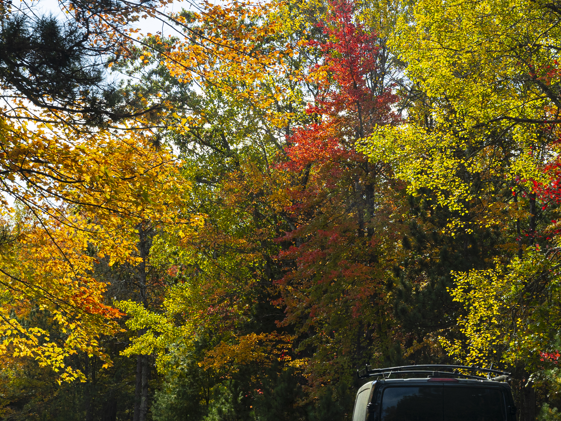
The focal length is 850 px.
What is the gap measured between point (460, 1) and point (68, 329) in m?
10.6

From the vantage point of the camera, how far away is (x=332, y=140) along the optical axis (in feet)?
88.4

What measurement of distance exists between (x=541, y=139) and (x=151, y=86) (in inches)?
865

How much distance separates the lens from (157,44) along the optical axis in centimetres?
1199

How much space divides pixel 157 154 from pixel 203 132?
4.07 feet

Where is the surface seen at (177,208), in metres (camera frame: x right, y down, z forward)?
(-1.79, -0.03, 15.17)

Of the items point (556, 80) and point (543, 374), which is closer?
point (543, 374)

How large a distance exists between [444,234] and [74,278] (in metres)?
12.0

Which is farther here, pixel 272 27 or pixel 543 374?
pixel 543 374

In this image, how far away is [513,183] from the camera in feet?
65.7

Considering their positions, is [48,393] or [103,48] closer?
[103,48]

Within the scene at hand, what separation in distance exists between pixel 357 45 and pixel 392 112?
8.28 ft

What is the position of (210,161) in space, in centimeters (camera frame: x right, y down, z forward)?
(-274, -194, 3395)

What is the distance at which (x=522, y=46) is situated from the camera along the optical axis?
1837cm

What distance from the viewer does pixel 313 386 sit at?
89.1 ft

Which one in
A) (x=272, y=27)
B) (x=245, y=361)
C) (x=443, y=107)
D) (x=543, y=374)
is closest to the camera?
(x=272, y=27)

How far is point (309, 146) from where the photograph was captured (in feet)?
88.3

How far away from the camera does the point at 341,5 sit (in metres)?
27.0

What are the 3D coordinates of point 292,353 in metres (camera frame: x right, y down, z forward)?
(0.44, 5.18, 30.89)

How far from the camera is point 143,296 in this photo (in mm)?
41425

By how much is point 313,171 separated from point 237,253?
5143 mm

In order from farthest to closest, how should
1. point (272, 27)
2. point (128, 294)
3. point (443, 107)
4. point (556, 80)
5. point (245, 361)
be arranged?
point (128, 294), point (245, 361), point (443, 107), point (556, 80), point (272, 27)

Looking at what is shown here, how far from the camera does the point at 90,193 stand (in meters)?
13.2
